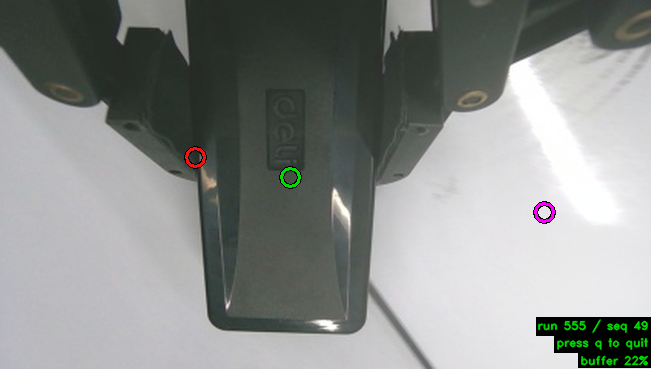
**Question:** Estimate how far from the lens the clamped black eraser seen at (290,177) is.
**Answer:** 8.3 cm.

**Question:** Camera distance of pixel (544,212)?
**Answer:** 12.2 cm.

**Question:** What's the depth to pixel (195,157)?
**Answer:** 8.4 cm.

